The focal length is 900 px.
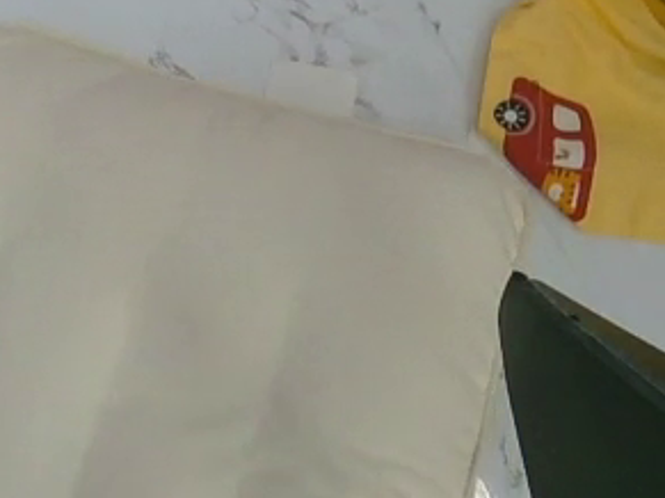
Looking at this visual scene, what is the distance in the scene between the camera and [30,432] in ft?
1.129

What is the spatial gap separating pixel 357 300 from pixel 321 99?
16.2cm

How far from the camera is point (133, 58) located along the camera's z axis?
0.486m

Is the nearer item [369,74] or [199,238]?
[199,238]

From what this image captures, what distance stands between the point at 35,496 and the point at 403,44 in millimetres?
313

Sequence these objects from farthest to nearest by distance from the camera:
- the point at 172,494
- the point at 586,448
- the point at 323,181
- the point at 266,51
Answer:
the point at 266,51 → the point at 323,181 → the point at 172,494 → the point at 586,448

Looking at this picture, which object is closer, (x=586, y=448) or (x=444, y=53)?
(x=586, y=448)

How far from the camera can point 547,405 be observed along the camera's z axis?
0.131 meters

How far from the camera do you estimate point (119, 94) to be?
395 mm

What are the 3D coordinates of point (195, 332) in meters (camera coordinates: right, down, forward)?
(-0.055, 0.033, 0.358)

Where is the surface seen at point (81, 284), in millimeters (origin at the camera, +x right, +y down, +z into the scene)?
(-103, 14, 360)

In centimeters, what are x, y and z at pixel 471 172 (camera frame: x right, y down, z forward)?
(6.1, -3.5, 40.6)

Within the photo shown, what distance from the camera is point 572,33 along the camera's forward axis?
50.7 centimetres

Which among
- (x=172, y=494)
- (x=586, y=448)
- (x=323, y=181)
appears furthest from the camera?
(x=323, y=181)

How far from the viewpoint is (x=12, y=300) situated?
35.7cm

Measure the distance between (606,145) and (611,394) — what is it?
0.412 metres

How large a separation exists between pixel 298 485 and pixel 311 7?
279 millimetres

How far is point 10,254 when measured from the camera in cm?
36.4

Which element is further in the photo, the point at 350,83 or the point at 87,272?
the point at 350,83

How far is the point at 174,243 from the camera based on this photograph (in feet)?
1.207

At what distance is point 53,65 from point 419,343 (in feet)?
0.679

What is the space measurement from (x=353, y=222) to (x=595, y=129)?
0.186m

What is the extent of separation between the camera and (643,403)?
101mm
